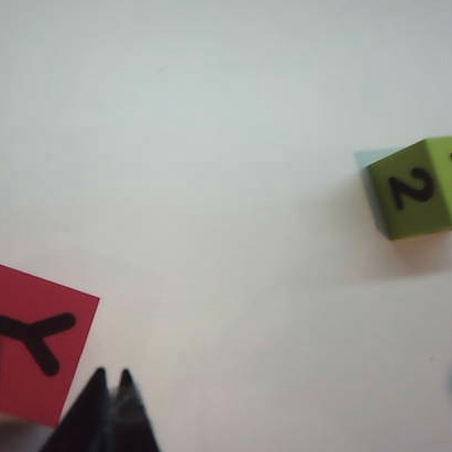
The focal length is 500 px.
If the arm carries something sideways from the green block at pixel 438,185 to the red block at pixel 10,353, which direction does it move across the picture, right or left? Left
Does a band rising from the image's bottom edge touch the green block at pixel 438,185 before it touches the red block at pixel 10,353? No
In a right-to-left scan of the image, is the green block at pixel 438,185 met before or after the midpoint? Before
